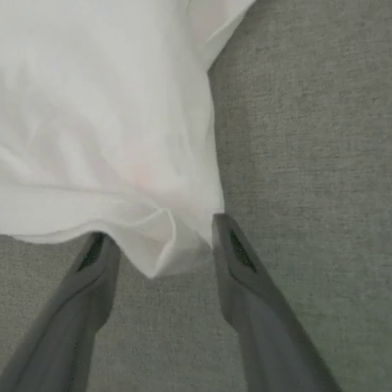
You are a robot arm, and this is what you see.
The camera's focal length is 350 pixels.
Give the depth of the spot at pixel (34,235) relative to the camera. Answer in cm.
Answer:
13 cm
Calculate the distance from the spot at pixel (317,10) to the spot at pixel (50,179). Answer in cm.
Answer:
13 cm
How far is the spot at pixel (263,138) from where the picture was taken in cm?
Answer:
13 cm
